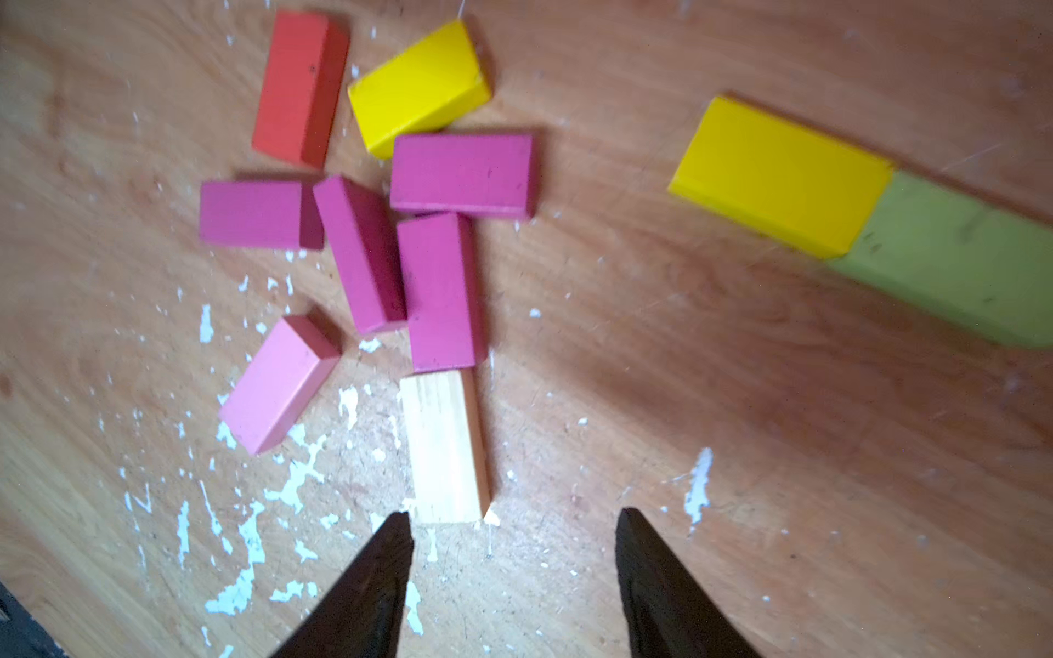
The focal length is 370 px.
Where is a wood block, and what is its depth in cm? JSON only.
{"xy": [445, 444], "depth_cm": 16.2}
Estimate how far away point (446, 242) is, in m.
0.158
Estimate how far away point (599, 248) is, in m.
0.155
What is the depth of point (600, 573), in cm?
15.7
